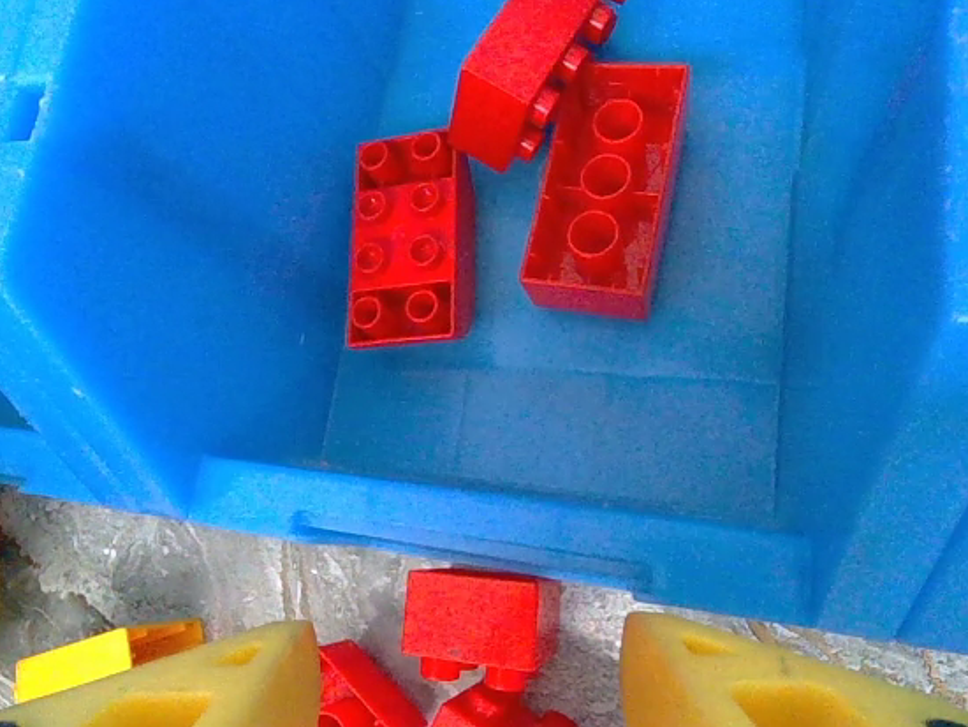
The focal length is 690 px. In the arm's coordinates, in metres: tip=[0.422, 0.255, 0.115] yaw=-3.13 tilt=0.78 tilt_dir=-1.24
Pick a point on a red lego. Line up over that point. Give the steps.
Red lego: at (592, 257)
Spot straight below the gripper: (568, 626)
Error right in the picture ~ 0.015 m
Error up in the picture ~ 0.087 m
Picture right, in the arm's axes = (cos(yaw), sin(yaw)) = (cos(-3.13), sin(-3.13)) = (-1.000, -0.012)
Picture up, in the arm's axes = (-sin(yaw), cos(yaw)) = (0.012, -1.000)
Move = error right * picture right + error up * picture up = 0.015 * (-1.000, -0.012) + 0.087 * (0.012, -1.000) = (-0.014, -0.087) m
New position = tip + move = (0.422, 0.255) + (-0.014, -0.087) = (0.408, 0.168) m
Length of the move = sqrt((-0.014)**2 + (-0.087)**2) = 0.088 m
Lined up before moving (within 0.02 m)? 0.088 >= 0.02, so no
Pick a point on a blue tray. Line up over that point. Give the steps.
Blue tray: at (791, 449)
Spot straight below the gripper: (568, 626)
Error right in the picture ~ 0.053 m
Error up in the picture ~ 0.036 m
Picture right, in the arm's axes = (cos(yaw), sin(yaw)) = (cos(-3.13), sin(-3.13)) = (-1.000, -0.012)
Picture up, in the arm's axes = (-sin(yaw), cos(yaw)) = (0.012, -1.000)
Move = error right * picture right + error up * picture up = 0.053 * (-1.000, -0.012) + 0.036 * (0.012, -1.000) = (-0.053, -0.037) m
New position = tip + move = (0.422, 0.255) + (-0.053, -0.037) = (0.369, 0.218) m
Length of the move = sqrt((-0.053)**2 + (-0.037)**2) = 0.065 m
Lined up before moving (within 0.02 m)? 0.065 >= 0.02, so no
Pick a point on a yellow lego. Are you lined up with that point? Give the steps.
Yellow lego: at (115, 652)
Spot straight below the gripper: (568, 626)
Error right in the picture ~ -0.118 m
Error up in the picture ~ -0.005 m
Picture right, in the arm's axes = (cos(yaw), sin(yaw)) = (cos(-3.13), sin(-3.13)) = (-1.000, -0.012)
Picture up, in the arm's axes = (-sin(yaw), cos(yaw)) = (0.012, -1.000)
Move = error right * picture right + error up * picture up = -0.118 * (-1.000, -0.012) + (-0.005) * (0.012, -1.000) = (0.118, 0.006) m
New position = tip + move = (0.422, 0.255) + (0.118, 0.006) = (0.540, 0.261) m
Length of the move = sqrt(0.118**2 + 0.006**2) = 0.118 m
Lined up (within 0.02 m)? 0.118 >= 0.02, so no
